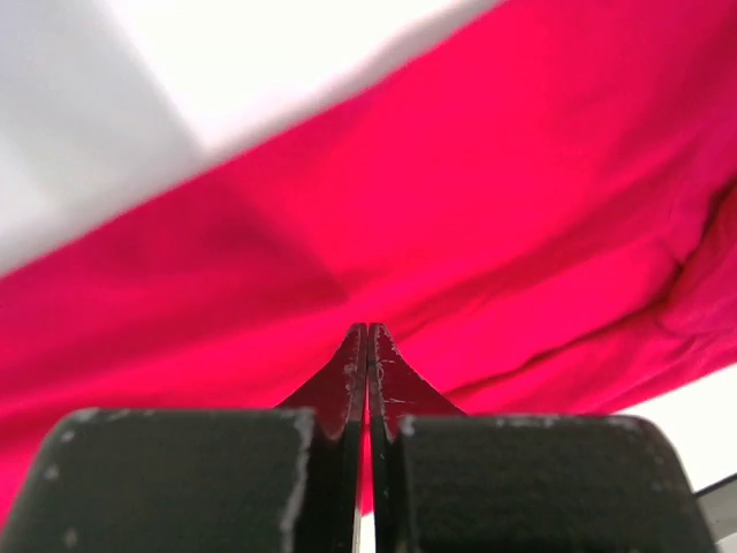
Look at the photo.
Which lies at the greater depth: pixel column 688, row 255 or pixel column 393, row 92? pixel column 688, row 255
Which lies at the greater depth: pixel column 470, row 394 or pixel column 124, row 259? pixel column 470, row 394
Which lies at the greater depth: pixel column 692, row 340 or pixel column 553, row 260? pixel column 692, row 340
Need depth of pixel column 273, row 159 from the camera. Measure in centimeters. 13 centimeters
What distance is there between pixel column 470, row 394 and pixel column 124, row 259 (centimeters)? 16 centimeters
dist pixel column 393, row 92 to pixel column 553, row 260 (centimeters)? 10 centimeters
